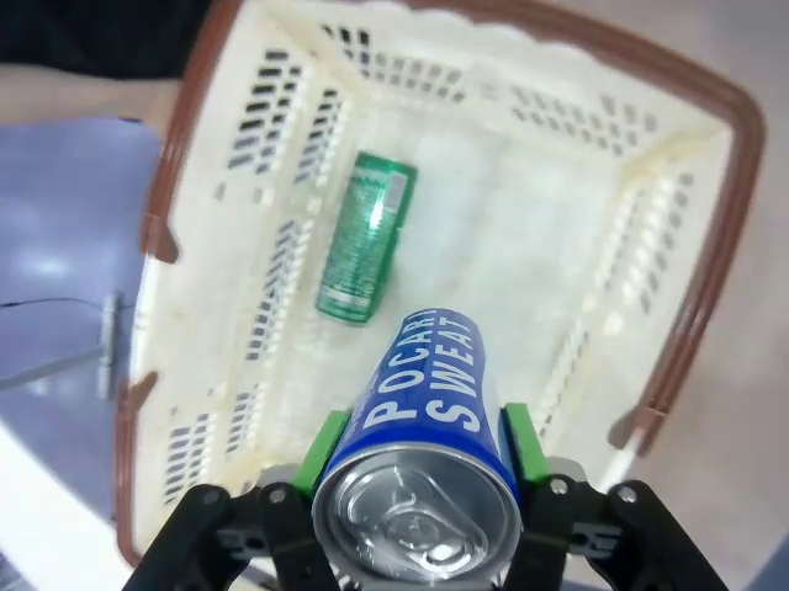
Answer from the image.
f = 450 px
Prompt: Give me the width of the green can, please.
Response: To grasp the green can, the gripper must open about 1.9 inches.

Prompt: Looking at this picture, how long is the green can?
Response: Judging from the image, the green can is about 4.9 inches long.

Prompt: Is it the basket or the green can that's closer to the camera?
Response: Of the basket and the green can, the camera is closer to the basket.

